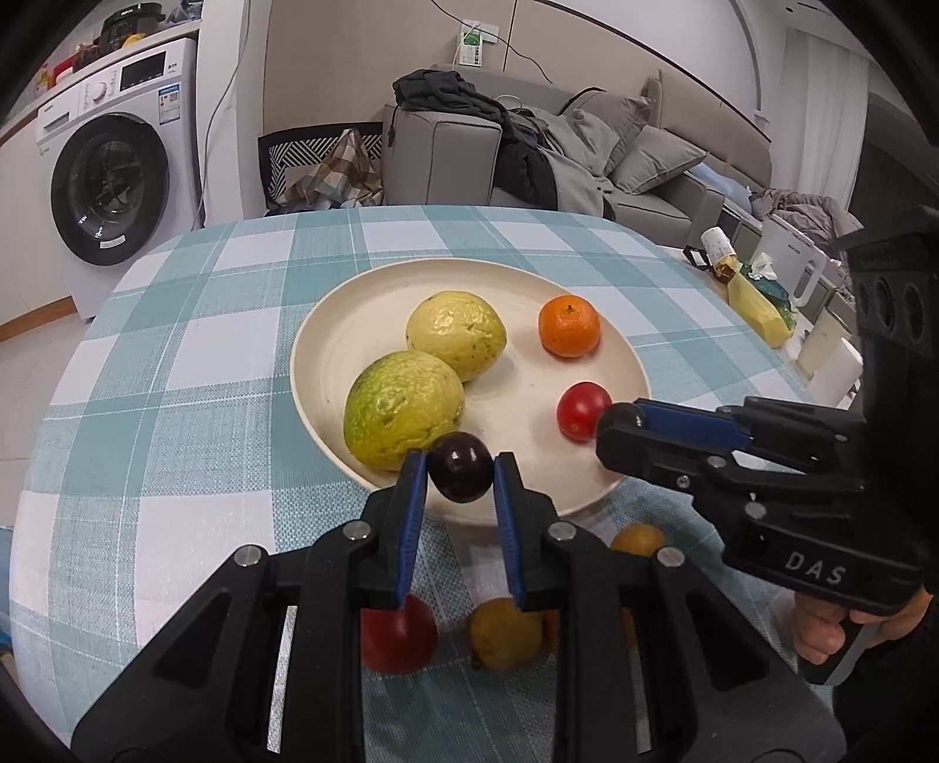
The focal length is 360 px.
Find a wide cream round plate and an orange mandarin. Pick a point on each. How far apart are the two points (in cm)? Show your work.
Wide cream round plate: pixel (329, 353), depth ≈ 19.3 cm
Orange mandarin: pixel (570, 326), depth ≈ 20.8 cm
Offset in the image plane ≈ 13.9 cm
Depth offset = 20.8 - 19.3 = 1.5 cm
Total distance = √(offset in the image plane² + depth offset²) = √(13.9² + 1.5²) = 14.0 cm
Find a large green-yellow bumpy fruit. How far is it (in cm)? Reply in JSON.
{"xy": [402, 409], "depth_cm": 12.8}
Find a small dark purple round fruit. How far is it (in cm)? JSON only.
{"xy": [459, 474], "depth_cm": 11.4}
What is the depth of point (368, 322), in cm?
21.8
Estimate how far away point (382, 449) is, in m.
0.13
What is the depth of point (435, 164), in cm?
77.5
